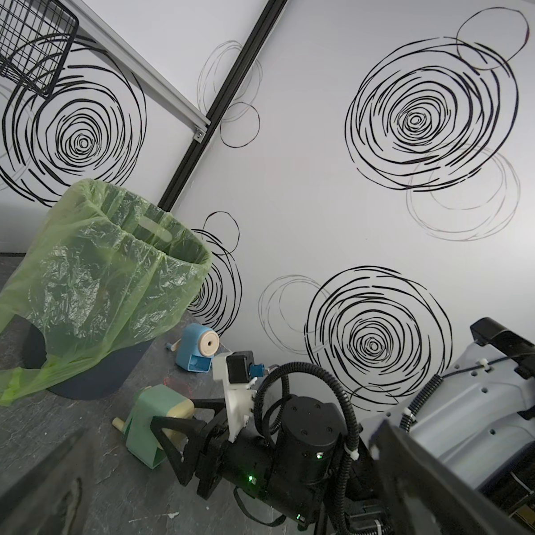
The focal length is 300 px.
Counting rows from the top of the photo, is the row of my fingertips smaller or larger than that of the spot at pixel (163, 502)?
smaller

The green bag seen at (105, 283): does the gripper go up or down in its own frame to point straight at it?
down

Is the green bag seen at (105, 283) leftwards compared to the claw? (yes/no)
yes

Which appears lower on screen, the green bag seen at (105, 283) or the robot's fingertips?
the robot's fingertips

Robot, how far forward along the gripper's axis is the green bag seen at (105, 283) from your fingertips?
8.6 in

